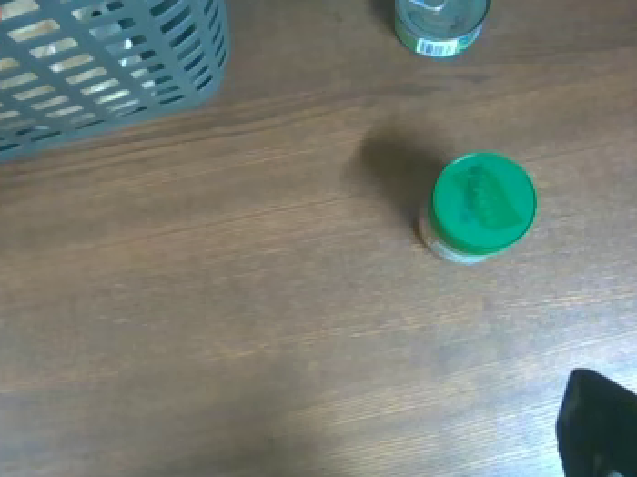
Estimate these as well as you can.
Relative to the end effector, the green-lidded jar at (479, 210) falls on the right.
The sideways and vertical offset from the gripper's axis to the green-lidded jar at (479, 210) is 142 millimetres right and 103 millimetres down.
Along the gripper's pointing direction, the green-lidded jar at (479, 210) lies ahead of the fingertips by 271 millimetres.
